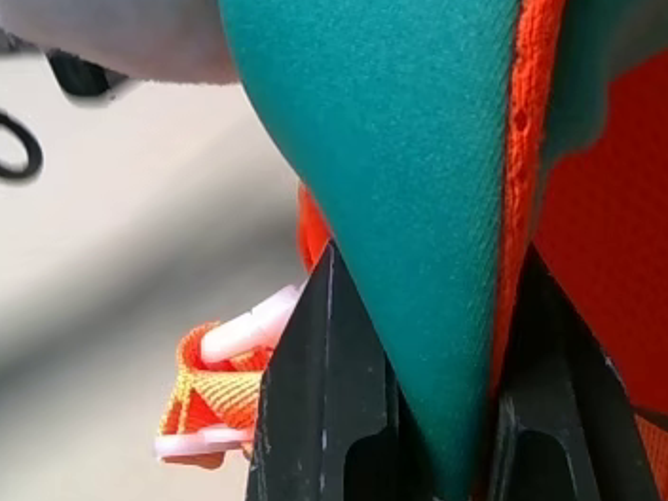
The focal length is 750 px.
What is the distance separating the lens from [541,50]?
0.07 meters

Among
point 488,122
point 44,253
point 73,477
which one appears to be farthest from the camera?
point 44,253

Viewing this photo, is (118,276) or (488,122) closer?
(488,122)

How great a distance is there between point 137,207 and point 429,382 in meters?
0.38

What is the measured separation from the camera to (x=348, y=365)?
85 mm

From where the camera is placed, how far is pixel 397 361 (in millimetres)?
83

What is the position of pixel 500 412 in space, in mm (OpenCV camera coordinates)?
(18, 17, 81)

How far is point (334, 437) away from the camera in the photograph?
3.05 inches

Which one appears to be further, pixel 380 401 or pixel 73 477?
pixel 73 477

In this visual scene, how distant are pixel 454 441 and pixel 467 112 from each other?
0.118 ft

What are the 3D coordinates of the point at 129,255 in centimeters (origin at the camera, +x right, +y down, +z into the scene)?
(-11.0, 0.2, 41.0)

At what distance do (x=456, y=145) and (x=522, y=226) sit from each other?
0.01 m

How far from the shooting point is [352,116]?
7.8 cm

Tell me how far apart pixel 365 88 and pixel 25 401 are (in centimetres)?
32.5

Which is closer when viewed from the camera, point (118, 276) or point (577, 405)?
point (577, 405)

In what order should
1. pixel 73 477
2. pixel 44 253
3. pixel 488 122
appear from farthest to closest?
pixel 44 253 > pixel 73 477 > pixel 488 122

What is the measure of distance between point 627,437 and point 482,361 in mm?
17

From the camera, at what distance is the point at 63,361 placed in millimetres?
365

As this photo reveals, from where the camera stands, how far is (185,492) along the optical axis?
29.3 centimetres

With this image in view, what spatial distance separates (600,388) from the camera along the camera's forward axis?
8.1cm

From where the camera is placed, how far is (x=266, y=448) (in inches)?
3.17

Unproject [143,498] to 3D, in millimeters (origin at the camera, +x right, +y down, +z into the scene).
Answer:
(-73, 95, 297)
